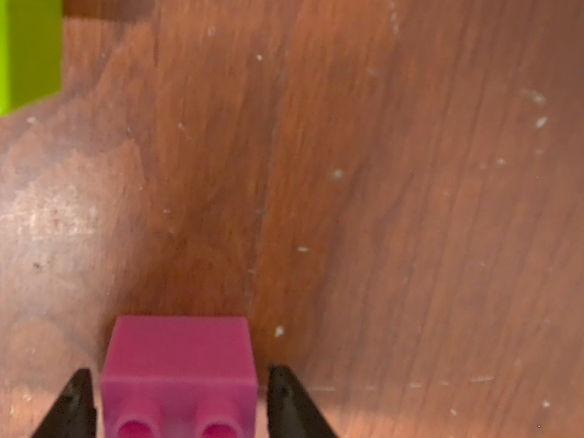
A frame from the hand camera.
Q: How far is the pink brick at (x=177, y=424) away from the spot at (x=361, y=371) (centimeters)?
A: 5.1
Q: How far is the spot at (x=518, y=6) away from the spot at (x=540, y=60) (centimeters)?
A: 1.2
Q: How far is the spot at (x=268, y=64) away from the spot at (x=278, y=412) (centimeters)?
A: 6.9
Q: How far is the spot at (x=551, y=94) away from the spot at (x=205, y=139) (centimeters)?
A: 7.4
